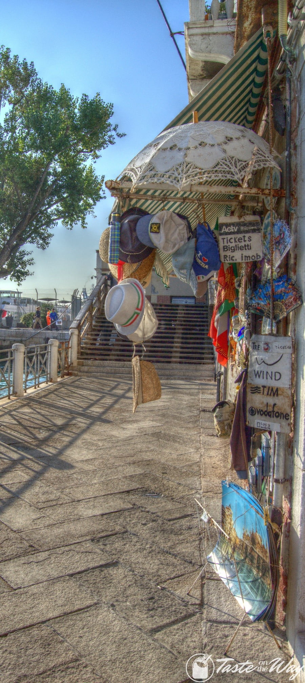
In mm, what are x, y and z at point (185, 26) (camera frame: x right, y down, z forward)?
(434, -4182, 6320)

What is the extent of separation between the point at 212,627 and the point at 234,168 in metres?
2.58

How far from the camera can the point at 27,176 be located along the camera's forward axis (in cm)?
2125

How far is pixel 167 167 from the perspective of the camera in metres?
2.83

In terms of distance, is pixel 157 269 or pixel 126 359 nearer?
pixel 157 269

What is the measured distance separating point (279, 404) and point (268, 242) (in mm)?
1064

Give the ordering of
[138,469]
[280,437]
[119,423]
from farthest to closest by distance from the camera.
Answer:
[119,423] > [138,469] > [280,437]

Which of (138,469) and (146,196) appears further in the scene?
(138,469)

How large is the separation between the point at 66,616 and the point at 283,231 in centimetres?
246

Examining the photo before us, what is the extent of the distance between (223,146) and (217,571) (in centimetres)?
254

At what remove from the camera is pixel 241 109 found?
12.5 ft

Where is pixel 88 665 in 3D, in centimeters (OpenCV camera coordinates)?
(-31, 155, 229)

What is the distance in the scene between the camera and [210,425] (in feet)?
24.0

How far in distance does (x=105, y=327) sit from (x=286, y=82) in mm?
13231

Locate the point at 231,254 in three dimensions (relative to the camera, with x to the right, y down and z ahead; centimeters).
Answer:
(55, -60, 329)

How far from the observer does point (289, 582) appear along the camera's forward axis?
2.44 metres

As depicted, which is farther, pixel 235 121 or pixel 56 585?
pixel 235 121

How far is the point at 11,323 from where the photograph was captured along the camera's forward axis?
2756 cm

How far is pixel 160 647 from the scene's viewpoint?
2.42 m

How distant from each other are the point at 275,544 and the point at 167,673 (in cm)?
79

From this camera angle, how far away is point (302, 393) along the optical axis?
2.38 metres

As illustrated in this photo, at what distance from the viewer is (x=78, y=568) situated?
3119 millimetres

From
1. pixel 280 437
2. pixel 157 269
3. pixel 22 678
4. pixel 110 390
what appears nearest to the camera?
pixel 22 678
